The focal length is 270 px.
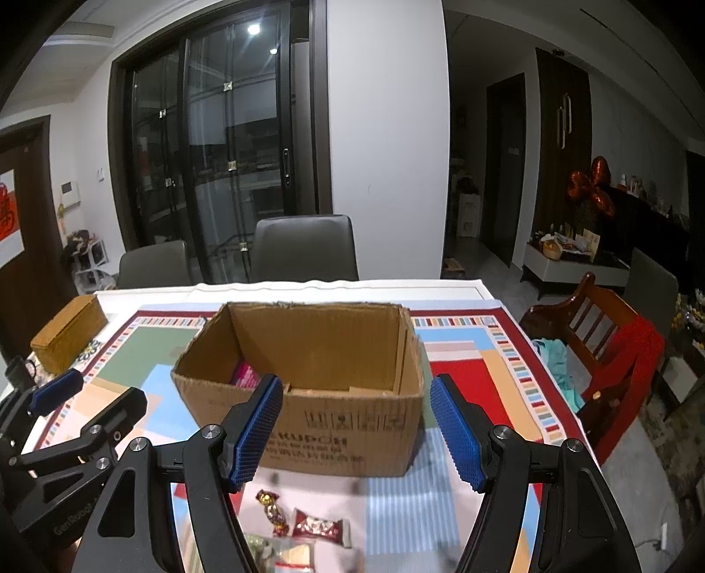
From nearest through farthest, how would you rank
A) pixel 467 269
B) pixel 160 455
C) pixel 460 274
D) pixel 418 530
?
1. pixel 160 455
2. pixel 418 530
3. pixel 460 274
4. pixel 467 269

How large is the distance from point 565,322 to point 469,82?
345.4 centimetres

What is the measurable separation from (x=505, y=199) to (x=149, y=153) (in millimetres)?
3268

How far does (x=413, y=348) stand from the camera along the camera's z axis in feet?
0.83

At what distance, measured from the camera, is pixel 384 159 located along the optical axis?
3.823ft

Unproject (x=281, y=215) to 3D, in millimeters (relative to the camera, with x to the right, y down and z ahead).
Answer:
(-425, -498, 1439)

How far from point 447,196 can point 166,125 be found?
175.9 cm

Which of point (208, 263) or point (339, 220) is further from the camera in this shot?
point (208, 263)

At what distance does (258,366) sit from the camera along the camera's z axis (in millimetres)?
368

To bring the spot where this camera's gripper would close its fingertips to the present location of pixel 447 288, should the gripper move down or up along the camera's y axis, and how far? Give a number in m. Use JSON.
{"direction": "up", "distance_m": 0.073}

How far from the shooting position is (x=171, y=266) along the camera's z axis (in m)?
0.77

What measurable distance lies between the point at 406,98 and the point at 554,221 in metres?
1.82

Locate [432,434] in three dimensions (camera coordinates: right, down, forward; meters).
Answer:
(0.098, 0.168, 0.310)

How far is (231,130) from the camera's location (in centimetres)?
116.4

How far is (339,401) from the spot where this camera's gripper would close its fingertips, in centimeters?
7.3

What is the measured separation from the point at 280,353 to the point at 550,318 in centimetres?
71.4

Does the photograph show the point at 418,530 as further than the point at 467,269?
No

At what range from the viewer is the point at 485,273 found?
2365mm

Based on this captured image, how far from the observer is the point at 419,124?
3.490ft

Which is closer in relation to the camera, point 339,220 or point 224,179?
point 339,220

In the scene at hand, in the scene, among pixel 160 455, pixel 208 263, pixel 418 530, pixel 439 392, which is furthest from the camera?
pixel 208 263

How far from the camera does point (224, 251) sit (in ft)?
5.16

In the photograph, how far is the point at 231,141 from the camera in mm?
1201

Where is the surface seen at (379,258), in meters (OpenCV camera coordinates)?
(0.122, -0.240, 1.431)

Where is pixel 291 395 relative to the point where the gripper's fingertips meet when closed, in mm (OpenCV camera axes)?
(-50, 32, 63)

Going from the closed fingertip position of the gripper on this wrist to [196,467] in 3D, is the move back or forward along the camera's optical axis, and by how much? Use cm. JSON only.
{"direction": "back", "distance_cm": 7.2}

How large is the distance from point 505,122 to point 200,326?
3237mm
